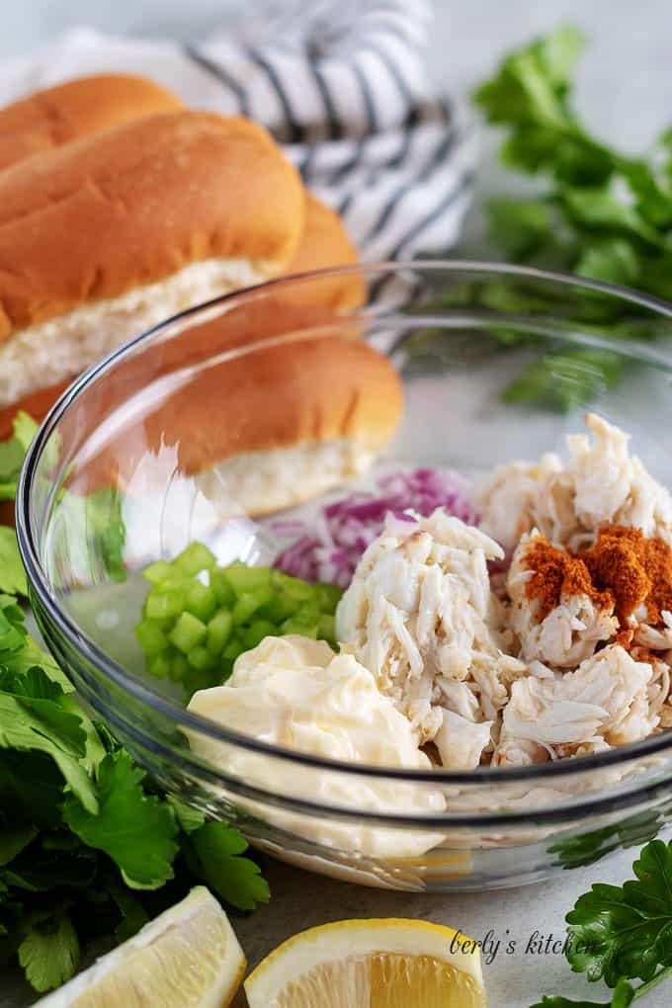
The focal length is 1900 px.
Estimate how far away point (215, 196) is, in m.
0.658
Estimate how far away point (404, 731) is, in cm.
50.4
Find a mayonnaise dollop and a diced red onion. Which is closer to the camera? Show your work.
Mayonnaise dollop: at (319, 727), depth ≈ 49.4 cm
Diced red onion: at (368, 521), depth ≈ 62.3 cm
Compare the depths: 49.4 < 62.3
Answer: mayonnaise dollop
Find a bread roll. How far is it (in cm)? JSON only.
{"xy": [248, 422], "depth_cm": 64.2}
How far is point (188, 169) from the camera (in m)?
0.662
